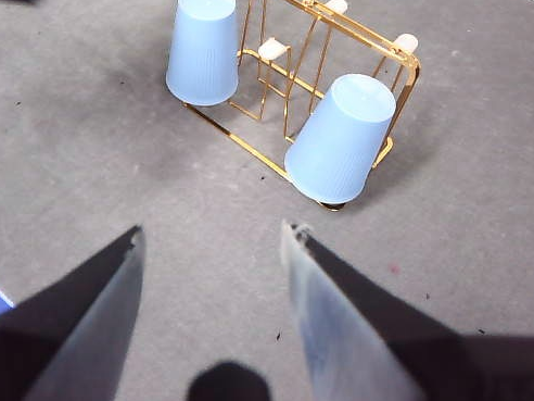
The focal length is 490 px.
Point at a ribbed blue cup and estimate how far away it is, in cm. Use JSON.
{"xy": [203, 62], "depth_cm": 47.9}
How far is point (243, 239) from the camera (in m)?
0.487
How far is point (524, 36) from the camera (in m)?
0.683
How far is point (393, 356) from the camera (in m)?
0.073
